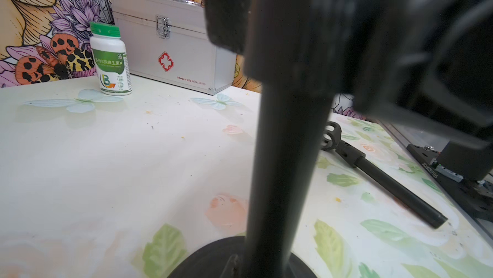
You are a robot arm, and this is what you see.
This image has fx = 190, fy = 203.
Move the jaws to point at the green-capped white bottle: how far each way, in cm? A rough figure will do. Use signs: + is right and down.
-26, -9
Robot, how far forward along the tool axis is the green-capped white bottle from your fingertips, in cm? A rough figure will do.
30
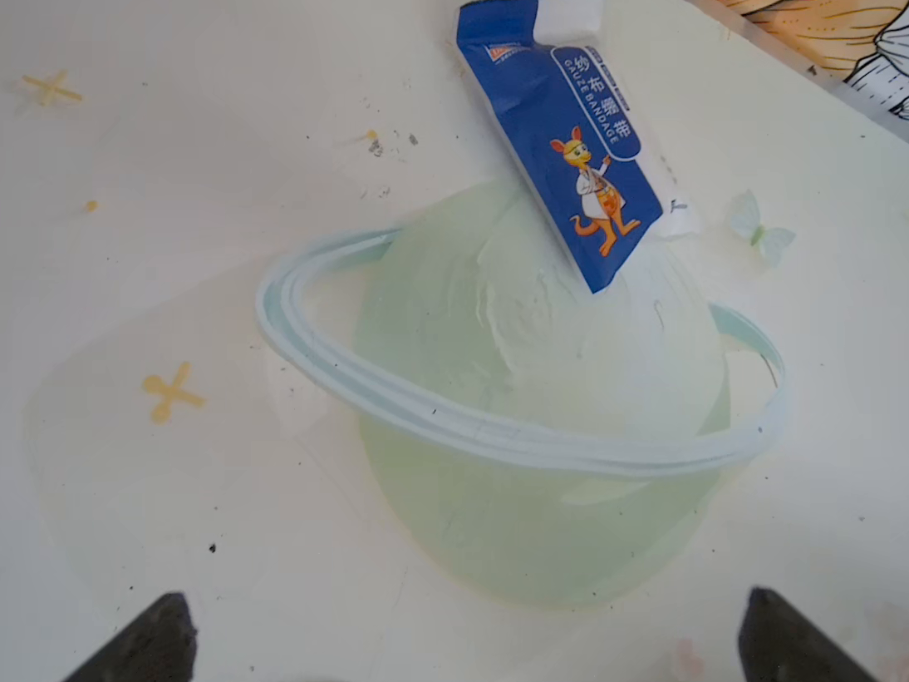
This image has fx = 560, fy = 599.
Move the jaws to point at the blue gauze bandage packet at x=567, y=149: how far each way, in cm? A rough figure will do. Use signs: + is right and down.
5, -3
Robot, how far forward along the tool axis is the blue gauze bandage packet at x=567, y=149 from your fingertips, in cm? A rough figure will do.
22
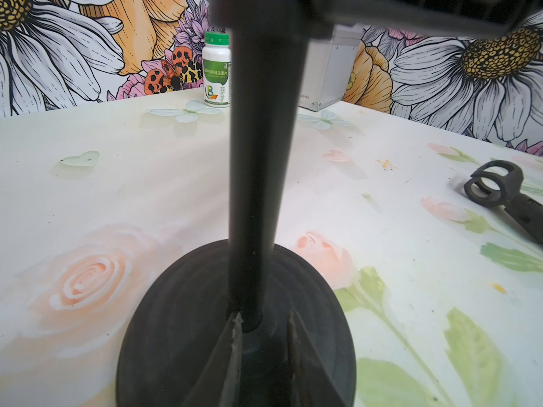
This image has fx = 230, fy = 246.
Move the jaws to point at the white green-capped bottle at x=216, y=70: how far each way, in cm? A rough figure will do. Count right and down as positive.
-9, -9
Robot, how far forward along the tool axis is the white green-capped bottle at x=216, y=70 from your fingertips, in cm? A rough figure will do.
38
